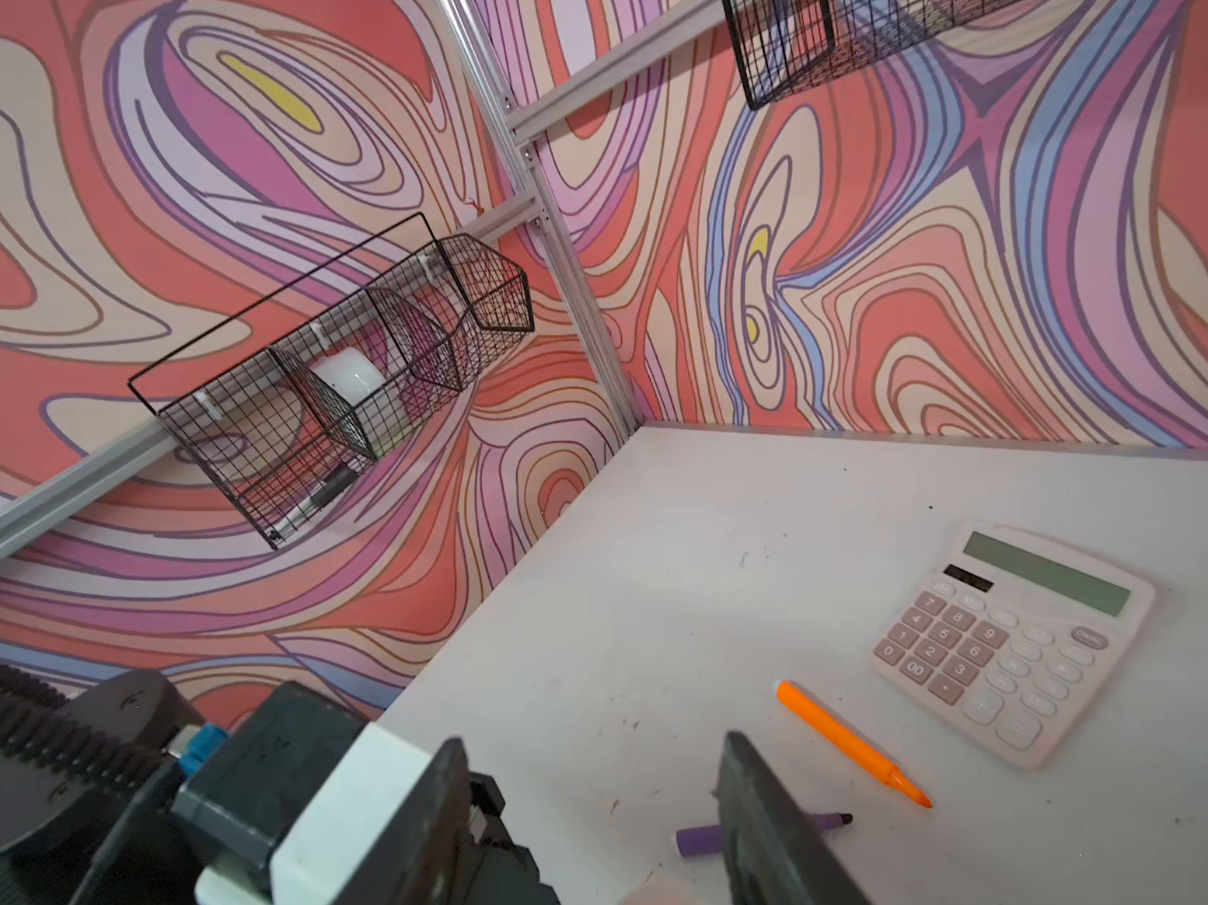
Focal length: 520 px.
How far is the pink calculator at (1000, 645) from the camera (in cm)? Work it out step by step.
Real span ≈ 15.1 cm
Endpoints: (949, 723), (1067, 546)
Apparent span = √((1067 − 949)² + (723 − 546)²) = 213 px
Distance = focal length × real span / apparent span = 520 × 15.1 / 213 = 36.9 cm
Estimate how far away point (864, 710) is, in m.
0.40
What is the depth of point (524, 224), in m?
0.77
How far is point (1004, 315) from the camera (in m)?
0.50
